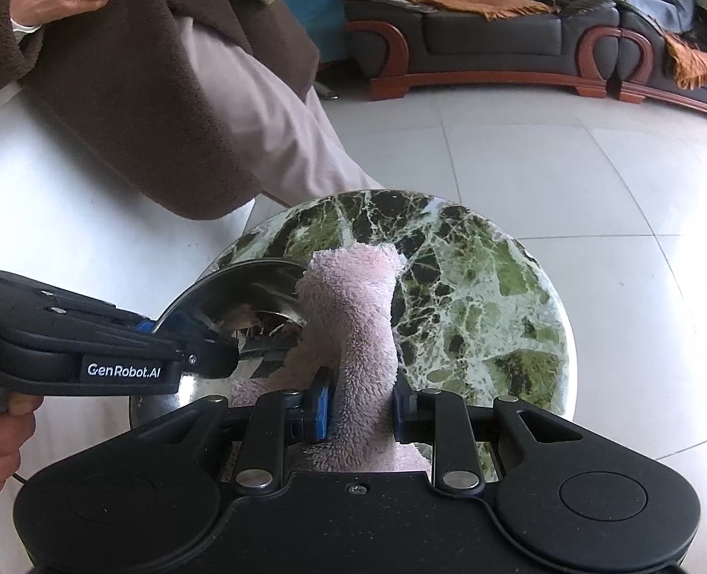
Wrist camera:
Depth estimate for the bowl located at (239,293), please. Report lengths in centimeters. Roughly 17.2 cm.
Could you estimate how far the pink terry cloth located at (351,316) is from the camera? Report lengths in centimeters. Maybe 13.2 cm.
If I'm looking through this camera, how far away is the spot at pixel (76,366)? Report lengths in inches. 3.1 in from the camera.
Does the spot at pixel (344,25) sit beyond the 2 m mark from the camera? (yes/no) No.
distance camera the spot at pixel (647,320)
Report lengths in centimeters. Roughly 59.3 cm from the viewpoint.
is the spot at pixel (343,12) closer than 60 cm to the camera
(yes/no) No.
